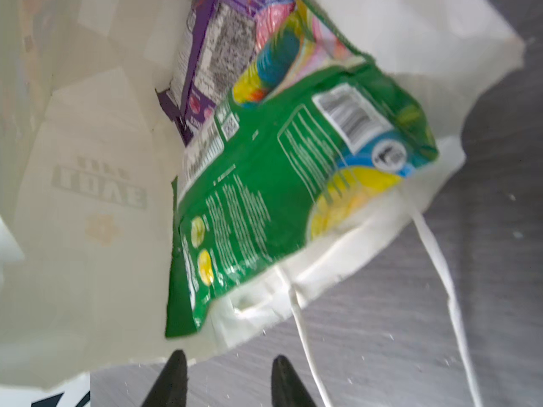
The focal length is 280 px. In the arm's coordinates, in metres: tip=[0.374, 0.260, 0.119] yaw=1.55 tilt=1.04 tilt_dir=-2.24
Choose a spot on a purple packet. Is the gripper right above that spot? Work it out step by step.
Purple packet: at (222, 28)
Spot straight below the gripper: (375, 313)
Error right in the picture ≈ -0.079 m
Error up in the picture ≈ 0.177 m
Picture right, in the arm's axes = (cos(yaw), sin(yaw)) = (cos(1.55), sin(1.55)) = (0.021, 1.000)
Picture up, in the arm's axes = (-sin(yaw), cos(yaw)) = (-1.000, 0.021)
Move = error right × picture right + error up × picture up = -0.079 × (0.021, 1.000) + 0.177 × (-1.000, 0.021) = (-0.179, -0.075) m
Goal = tip + move = (0.374, 0.260) + (-0.179, -0.075) = (0.195, 0.185) m
Distance to move = √((-0.179)² + (-0.075)²) = 0.194 m
Lined up (within 0.02 m)? 0.194 ≥ 0.02, so no
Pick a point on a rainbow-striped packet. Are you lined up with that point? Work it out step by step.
Rainbow-striped packet: at (285, 50)
Spot straight below the gripper: (375, 313)
Error right in the picture ≈ -0.022 m
Error up in the picture ≈ 0.135 m
Picture right, in the arm's axes = (cos(yaw), sin(yaw)) = (cos(1.55), sin(1.55)) = (0.021, 1.000)
Picture up, in the arm's axes = (-sin(yaw), cos(yaw)) = (-1.000, 0.021)
Move = error right × picture right + error up × picture up = -0.022 × (0.021, 1.000) + 0.135 × (-1.000, 0.021) = (-0.135, -0.019) m
Goal = tip + move = (0.374, 0.260) + (-0.135, -0.019) = (0.239, 0.241) m
Distance to move = √((-0.135)² + (-0.019)²) = 0.136 m
Lined up (within 0.02 m)? 0.136 ≥ 0.02, so no
